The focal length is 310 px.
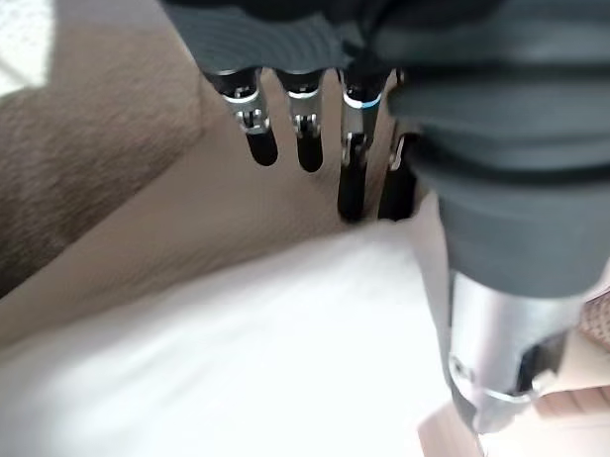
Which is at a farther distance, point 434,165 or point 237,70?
point 237,70

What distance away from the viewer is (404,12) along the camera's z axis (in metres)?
0.065

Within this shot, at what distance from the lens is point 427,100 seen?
70 millimetres

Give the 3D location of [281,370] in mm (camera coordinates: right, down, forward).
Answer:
(-9, 57, 123)

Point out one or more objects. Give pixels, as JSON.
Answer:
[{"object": "beige sheet", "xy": [189, 226]}, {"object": "duvet", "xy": [239, 364]}]

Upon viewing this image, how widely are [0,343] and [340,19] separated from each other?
187 millimetres

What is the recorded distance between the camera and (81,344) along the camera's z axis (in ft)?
0.426

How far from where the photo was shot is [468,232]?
0.086 meters

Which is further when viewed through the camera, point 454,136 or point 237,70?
point 237,70

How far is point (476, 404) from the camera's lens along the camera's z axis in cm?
11.7

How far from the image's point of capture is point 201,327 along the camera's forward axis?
0.132m

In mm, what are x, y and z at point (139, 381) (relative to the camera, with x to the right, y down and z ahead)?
(-65, 60, 122)

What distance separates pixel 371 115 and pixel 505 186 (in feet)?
0.264

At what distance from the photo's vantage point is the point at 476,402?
11.7cm

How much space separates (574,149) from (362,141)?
98mm

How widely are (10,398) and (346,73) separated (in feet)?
0.589

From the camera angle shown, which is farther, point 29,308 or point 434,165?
point 29,308

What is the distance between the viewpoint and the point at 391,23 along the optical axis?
68mm
